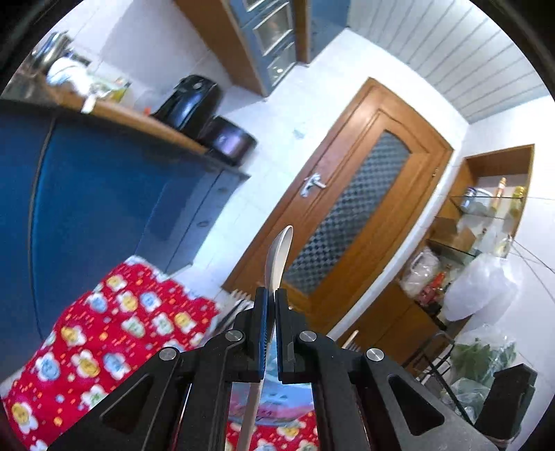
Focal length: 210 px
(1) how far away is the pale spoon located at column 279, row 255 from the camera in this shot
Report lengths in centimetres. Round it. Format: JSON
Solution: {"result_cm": 14}
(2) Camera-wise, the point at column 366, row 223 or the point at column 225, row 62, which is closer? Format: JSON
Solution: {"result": "point at column 225, row 62"}
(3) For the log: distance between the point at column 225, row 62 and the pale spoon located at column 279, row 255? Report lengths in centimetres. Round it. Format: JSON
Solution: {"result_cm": 135}
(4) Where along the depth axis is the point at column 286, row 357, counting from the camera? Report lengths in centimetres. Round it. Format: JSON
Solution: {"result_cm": 7}
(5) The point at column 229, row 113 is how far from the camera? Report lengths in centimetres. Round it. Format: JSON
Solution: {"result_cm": 132}
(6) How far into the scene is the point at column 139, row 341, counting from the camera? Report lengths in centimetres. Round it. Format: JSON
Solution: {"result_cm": 25}
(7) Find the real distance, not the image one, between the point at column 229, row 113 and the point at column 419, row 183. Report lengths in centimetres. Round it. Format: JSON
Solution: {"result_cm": 144}
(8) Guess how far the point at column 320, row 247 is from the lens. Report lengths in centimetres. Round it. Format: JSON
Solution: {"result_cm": 140}
